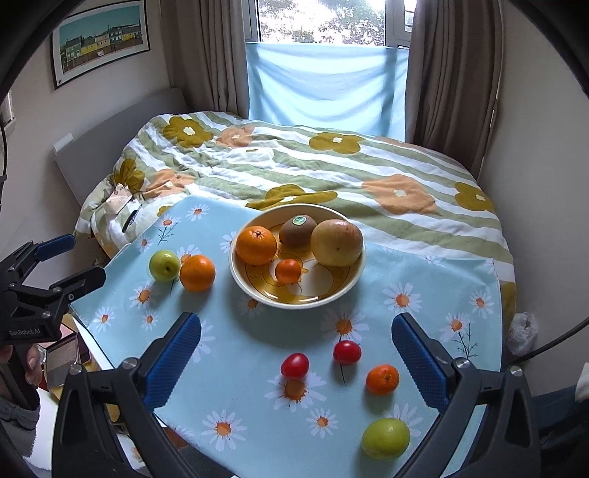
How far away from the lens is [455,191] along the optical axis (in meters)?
0.763

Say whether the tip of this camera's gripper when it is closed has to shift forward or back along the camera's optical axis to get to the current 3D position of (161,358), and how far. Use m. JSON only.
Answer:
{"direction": "back", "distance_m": 0.061}

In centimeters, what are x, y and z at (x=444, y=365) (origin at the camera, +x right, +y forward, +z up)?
(5.6, 6.2, -4.3)

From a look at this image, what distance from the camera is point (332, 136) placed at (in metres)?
1.047

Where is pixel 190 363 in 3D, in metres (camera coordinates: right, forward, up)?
(-0.137, 0.247, -0.148)

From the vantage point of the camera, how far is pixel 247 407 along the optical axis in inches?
8.37

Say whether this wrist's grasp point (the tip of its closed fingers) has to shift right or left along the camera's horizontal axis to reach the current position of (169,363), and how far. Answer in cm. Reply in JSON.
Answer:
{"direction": "left", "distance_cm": 5.2}

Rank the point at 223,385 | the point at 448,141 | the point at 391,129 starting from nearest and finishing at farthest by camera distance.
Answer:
the point at 223,385
the point at 448,141
the point at 391,129

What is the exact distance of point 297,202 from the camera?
70.0 cm

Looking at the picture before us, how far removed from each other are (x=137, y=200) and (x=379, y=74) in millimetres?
1530

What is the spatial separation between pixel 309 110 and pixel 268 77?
0.392m

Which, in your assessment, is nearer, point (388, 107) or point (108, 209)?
point (108, 209)

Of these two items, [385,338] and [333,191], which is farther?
[333,191]

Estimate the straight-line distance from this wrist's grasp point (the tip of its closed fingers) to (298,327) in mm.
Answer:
164

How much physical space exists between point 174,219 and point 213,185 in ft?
1.571

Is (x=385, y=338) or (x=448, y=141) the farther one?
(x=448, y=141)

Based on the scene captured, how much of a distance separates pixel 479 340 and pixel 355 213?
0.514 metres

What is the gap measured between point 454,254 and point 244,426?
0.650 meters

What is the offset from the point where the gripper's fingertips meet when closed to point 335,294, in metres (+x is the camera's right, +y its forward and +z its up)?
(0.049, 0.141, -0.017)

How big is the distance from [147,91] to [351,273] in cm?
176.2

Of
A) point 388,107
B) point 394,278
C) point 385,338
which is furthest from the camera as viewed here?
point 388,107

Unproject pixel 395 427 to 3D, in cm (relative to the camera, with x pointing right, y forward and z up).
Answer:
(9.8, 15.3, -17.2)

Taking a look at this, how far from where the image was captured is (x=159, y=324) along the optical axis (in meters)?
0.285

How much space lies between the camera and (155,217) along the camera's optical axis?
70.8 centimetres

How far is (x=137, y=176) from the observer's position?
0.854m

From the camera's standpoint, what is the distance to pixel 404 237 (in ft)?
2.034

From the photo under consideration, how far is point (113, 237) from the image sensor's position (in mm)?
721
